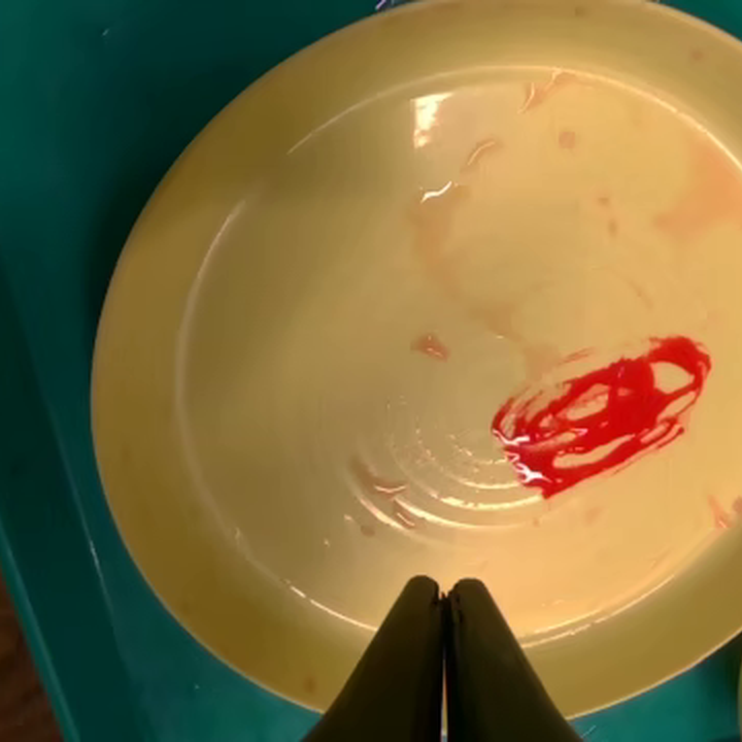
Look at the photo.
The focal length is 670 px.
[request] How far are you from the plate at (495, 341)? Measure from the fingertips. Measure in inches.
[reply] 3.3 inches.
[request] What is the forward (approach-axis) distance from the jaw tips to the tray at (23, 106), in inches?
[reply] 3.0 inches.
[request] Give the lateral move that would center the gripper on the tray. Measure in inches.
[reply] 3.4 inches left.
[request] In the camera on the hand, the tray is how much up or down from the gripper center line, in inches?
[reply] 2.4 inches up.
